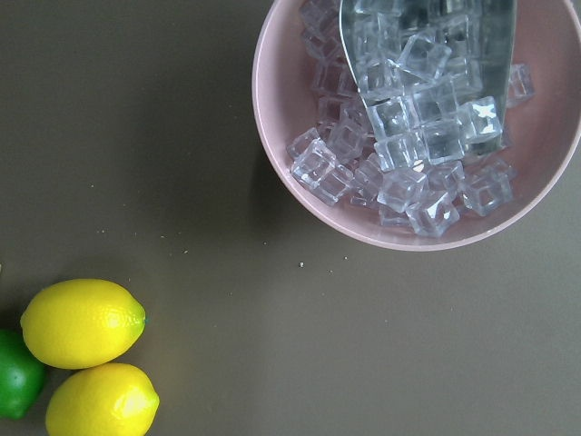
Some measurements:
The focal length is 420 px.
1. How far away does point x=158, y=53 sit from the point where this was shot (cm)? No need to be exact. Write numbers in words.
Thirty-five centimetres.
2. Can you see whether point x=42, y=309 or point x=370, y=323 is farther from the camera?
Point x=370, y=323.
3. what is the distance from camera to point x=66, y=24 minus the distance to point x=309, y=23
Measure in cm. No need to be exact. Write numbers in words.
Seven centimetres.
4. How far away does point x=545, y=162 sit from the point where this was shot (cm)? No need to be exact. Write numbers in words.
Twenty-six centimetres.
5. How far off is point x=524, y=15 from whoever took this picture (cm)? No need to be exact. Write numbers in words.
Twenty-seven centimetres.
